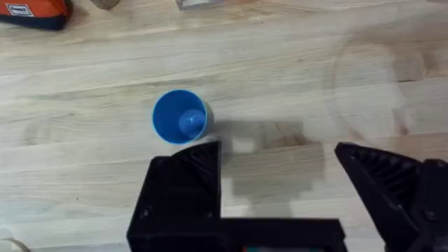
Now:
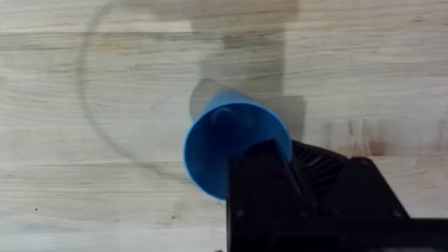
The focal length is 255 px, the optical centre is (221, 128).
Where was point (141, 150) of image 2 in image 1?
[145, 151]
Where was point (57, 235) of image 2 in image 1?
[86, 220]
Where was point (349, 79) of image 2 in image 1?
[269, 97]
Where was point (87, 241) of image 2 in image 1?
[105, 224]
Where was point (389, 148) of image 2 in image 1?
[309, 139]
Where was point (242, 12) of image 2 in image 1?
[200, 67]
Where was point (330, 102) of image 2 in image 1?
[260, 111]
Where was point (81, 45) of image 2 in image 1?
[117, 92]
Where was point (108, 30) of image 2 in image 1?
[131, 84]
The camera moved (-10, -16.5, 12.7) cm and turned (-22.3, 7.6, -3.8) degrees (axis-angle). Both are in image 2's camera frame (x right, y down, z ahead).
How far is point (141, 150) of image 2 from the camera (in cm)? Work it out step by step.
Same point in image 1: (145, 151)
Lens distortion: small
Without the rotation = (145, 151) rotated by (22.3, -7.6, 3.8) degrees = (103, 41)
Parallax in y = 41 - 150 = -109 px
Pixels from centre = 41 - 128 = -87 px
Depth = (focal length · move down - pixels from centre · move ahead) / parallax = (255 · (-16.5) - (-87) · 12.7) / (-109) = (-4207.5 - (-1104.9)) / (-109) = -3102.6 / (-109) = 28.5 cm
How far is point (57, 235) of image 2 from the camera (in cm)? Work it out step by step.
Same point in image 1: (86, 220)
Lens distortion: small
Without the rotation = (86, 220) rotated by (22.3, -7.6, 3.8) degrees = (45, 110)
Parallax in y = 110 - 235 = -125 px
Pixels from centre = 110 - 128 = -18 px
Depth = (focal length · move down - pixels from centre · move ahead) / parallax = (255 · (-16.5) - (-18) · 12.7) / (-125) = (-4207.5 - (-228.6)) / (-125) = -3978.9 / (-125) = 31.8 cm
